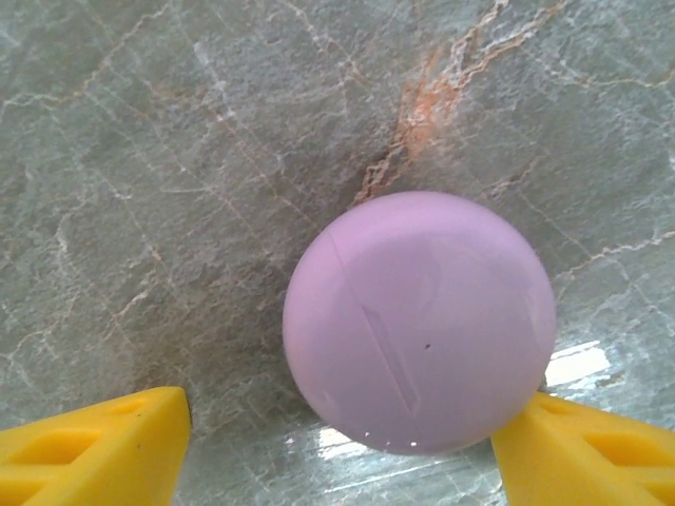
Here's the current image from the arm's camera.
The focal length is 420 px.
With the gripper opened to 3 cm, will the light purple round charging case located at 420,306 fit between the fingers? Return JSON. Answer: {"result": false}
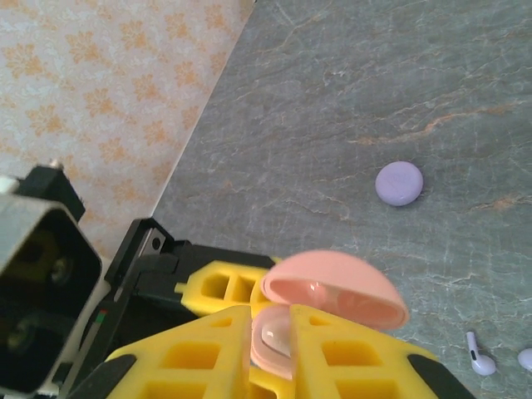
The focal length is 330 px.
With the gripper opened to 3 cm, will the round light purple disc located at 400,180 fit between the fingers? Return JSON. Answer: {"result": false}
